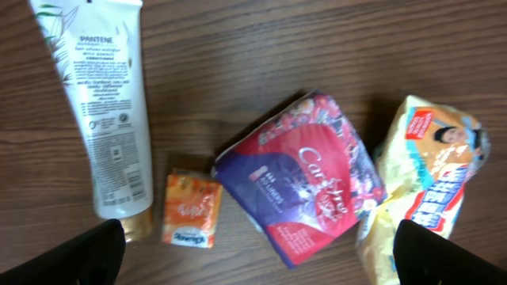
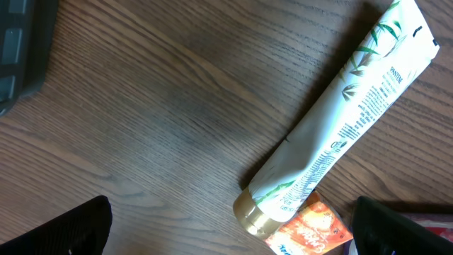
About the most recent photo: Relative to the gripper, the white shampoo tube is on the right.
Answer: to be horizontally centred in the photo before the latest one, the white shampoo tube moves right.
